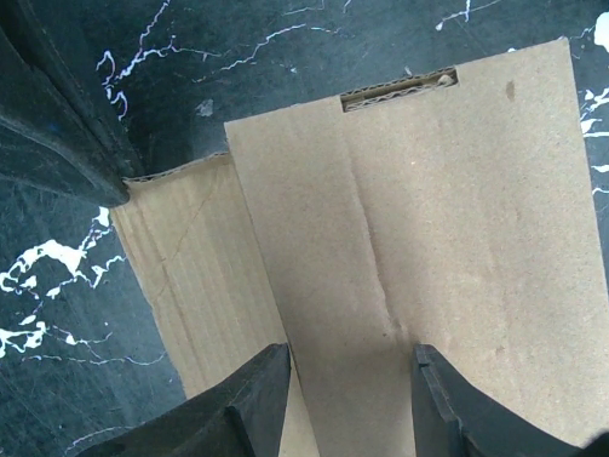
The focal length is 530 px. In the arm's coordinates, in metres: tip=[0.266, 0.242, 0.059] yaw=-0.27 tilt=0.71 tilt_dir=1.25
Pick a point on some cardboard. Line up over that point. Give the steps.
Cardboard: at (420, 204)
Spot straight below the gripper: (346, 355)
Offset right in the image: about 0.020 m
Offset up in the image: about 0.043 m
Image right, in the arm's axes = (cos(yaw), sin(yaw)) = (cos(-0.27), sin(-0.27)) = (0.964, -0.267)
Image up, in the arm's axes = (-sin(yaw), cos(yaw)) = (0.267, 0.964)
Move = offset right * image right + offset up * image up = 0.020 * (0.964, -0.267) + 0.043 * (0.267, 0.964) = (0.031, 0.036) m
Goal = tip + move = (0.266, 0.242) + (0.031, 0.036) = (0.297, 0.278) m
Length of the move = sqrt(0.031^2 + 0.036^2) = 0.048 m
Lined up already (within 0.02 m)? 0.048 >= 0.02, so no
